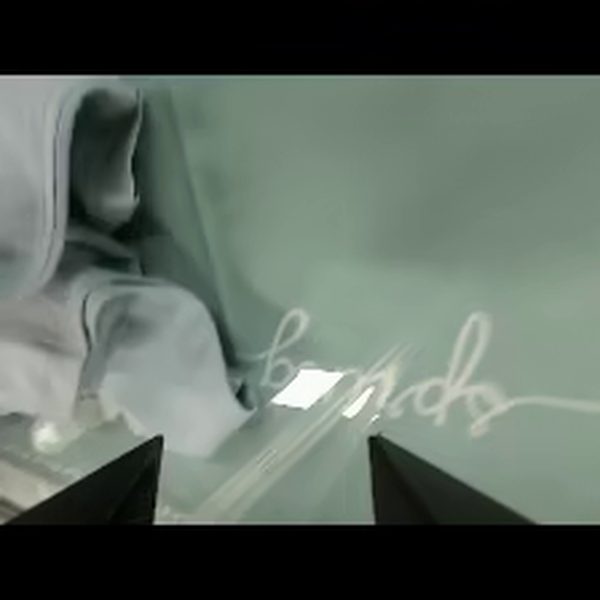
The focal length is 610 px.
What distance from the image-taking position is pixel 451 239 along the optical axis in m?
0.182

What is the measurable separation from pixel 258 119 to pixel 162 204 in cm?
6.2

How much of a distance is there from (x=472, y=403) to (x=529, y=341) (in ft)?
0.108

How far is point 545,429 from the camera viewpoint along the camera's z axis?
193mm

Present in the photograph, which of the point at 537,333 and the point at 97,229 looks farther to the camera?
the point at 97,229

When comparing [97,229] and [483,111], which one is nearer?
[483,111]

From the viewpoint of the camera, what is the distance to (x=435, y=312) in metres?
0.196

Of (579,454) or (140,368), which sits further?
(140,368)

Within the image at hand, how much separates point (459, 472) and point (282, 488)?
0.313ft

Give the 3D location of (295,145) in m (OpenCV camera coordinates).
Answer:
(0.012, -0.061, 0.200)

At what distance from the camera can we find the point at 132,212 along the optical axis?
0.833ft

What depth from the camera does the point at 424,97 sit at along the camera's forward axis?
16.9cm

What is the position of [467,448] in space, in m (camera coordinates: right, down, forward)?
(0.073, 0.040, 0.215)

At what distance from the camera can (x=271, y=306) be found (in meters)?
0.239

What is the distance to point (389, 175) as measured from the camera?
18.5 centimetres

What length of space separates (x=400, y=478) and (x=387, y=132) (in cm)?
9.9

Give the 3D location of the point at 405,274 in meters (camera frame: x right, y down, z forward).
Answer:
(0.047, -0.019, 0.197)

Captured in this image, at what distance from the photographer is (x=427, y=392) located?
0.214 m

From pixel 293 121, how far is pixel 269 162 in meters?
0.017

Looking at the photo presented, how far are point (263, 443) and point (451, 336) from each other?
0.383 ft

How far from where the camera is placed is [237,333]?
25.8 cm
